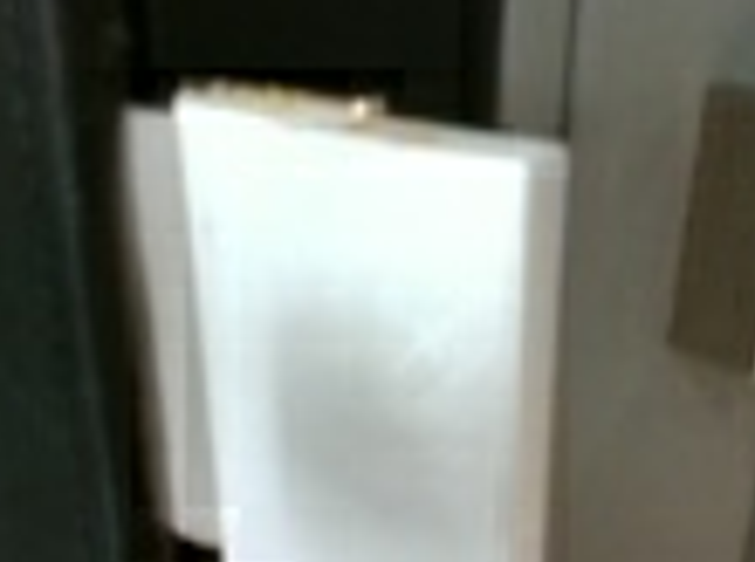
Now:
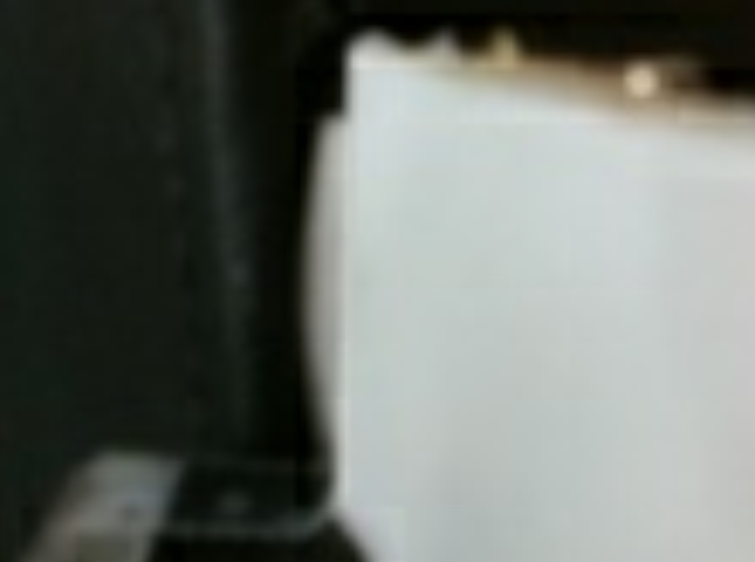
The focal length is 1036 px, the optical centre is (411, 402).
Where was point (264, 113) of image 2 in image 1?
[87, 96]
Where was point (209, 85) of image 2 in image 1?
[49, 77]
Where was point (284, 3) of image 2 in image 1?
[97, 26]
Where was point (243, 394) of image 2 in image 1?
[83, 280]
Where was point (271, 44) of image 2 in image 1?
[89, 52]
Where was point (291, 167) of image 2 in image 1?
[107, 131]
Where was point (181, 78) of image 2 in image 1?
[28, 70]
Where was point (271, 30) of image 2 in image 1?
[89, 43]
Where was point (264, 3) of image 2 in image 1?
[84, 26]
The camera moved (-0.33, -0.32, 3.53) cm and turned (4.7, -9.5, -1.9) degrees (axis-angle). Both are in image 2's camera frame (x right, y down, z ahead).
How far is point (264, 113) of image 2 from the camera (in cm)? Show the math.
In image 1: (87, 96)
Lens distortion: small
Without the rotation = (87, 96) rotated by (-4.7, 9.5, 1.9) degrees = (281, 188)
Shift in y = 188 - 113 = 75 px
Pixels from centre = 188 - 402 = -214 px
Depth = (focal length * move down - pixels from centre * move ahead) / shift = (1036 * (-0.32) - (-214) * 3.53) / 75 = (-331.52 - (-755.42)) / 75 = 423.9 / 75 = 5.7 cm
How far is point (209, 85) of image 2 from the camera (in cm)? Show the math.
In image 1: (49, 77)
Lens distortion: small
Without the rotation = (49, 77) rotated by (-4.7, 9.5, 1.9) degrees = (247, 171)
Shift in y = 171 - 85 = 86 px
Pixels from centre = 171 - 402 = -231 px
Depth = (focal length * move down - pixels from centre * move ahead) / shift = (1036 * (-0.32) - (-231) * 3.53) / 86 = (-331.52 - (-815.43)) / 86 = 483.91 / 86 = 5.6 cm
